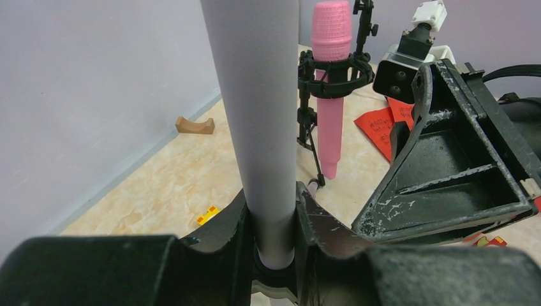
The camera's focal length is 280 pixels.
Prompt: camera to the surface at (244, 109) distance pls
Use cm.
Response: Somewhere near 6.5 cm.

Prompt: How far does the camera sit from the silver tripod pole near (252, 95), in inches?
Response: Roughly 2.4 in from the viewpoint.

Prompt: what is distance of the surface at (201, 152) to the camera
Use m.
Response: Its depth is about 0.549 m.

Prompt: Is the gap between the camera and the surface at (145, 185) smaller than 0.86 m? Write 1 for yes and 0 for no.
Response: 1

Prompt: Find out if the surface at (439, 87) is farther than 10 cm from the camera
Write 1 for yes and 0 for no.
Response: 1

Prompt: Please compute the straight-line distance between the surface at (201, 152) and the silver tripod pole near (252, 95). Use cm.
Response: Looks like 50.7 cm.

